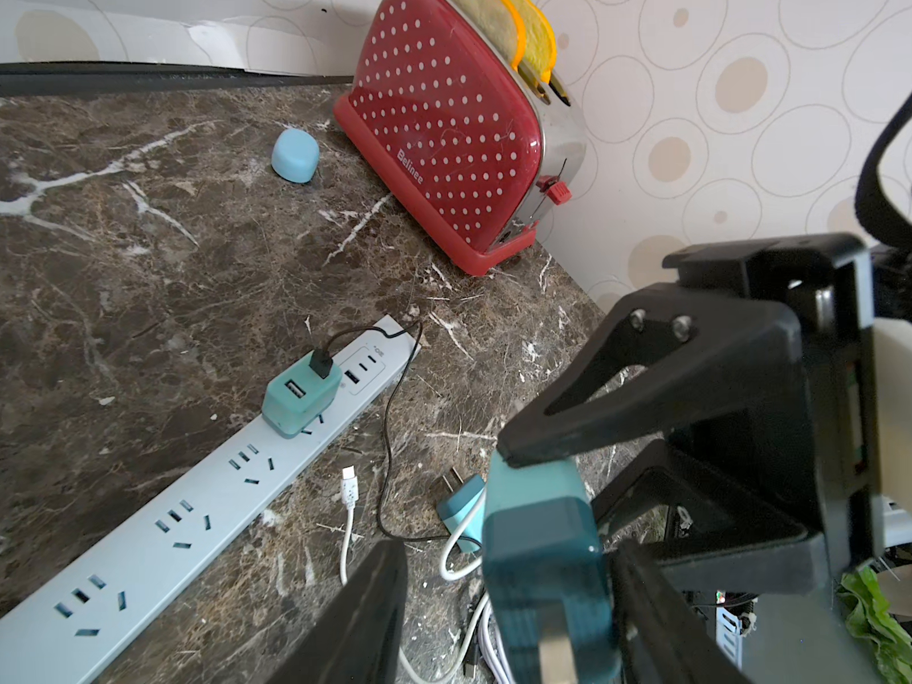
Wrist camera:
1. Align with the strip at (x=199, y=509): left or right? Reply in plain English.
From the hand's current position, the strip at (x=199, y=509) is to the left.
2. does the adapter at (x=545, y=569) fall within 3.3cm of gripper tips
Yes.
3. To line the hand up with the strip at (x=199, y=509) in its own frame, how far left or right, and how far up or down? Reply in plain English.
The alignment correction needed for the strip at (x=199, y=509) in the gripper frame is 17.3cm to the left and 9.0cm down.
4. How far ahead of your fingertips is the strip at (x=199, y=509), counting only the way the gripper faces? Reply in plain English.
Measured along the approach axis, the fingertips are short of the strip at (x=199, y=509) by 9.1cm.
